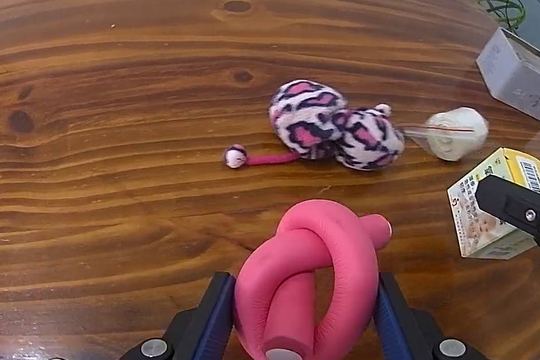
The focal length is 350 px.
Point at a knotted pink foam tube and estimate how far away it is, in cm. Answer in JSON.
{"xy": [319, 235], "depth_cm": 11.8}
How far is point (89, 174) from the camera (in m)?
0.186
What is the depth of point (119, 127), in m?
0.209
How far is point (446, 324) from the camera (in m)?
0.196
